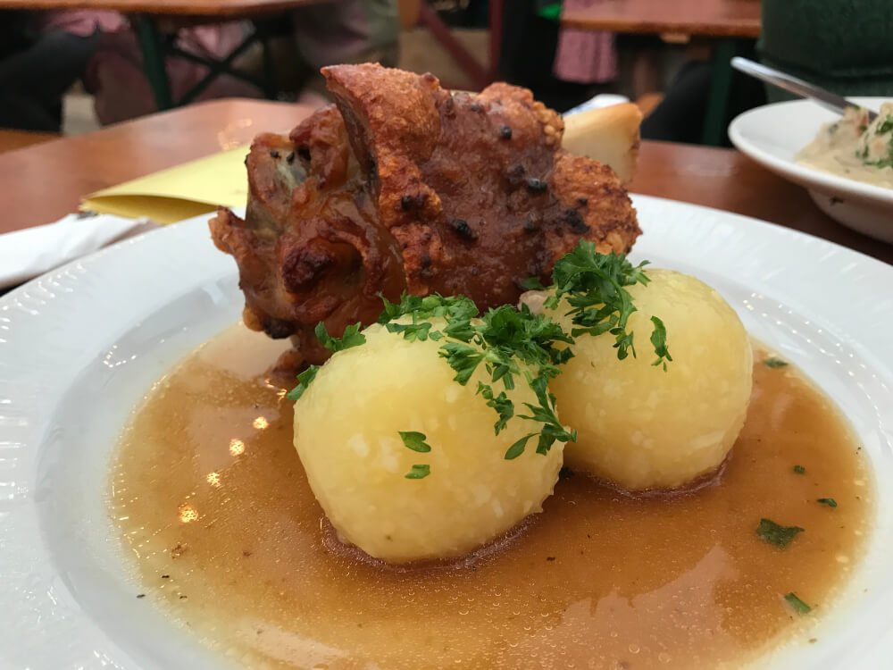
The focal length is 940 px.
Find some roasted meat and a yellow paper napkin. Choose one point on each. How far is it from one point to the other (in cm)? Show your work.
Roasted meat: pixel (410, 204), depth: about 30.3 cm
Yellow paper napkin: pixel (179, 190), depth: about 46.6 cm
Gap in the image plane: about 12.4 cm
Depth gap = 46.6 - 30.3 = 16.3 cm
Total distance = sqrt(gap in the image plane^2 + depth gap^2) = sqrt(12.4^2 + 16.3^2) = 20.5 cm
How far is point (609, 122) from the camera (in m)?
0.351
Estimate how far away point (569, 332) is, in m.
0.297
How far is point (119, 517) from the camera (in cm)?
29.5
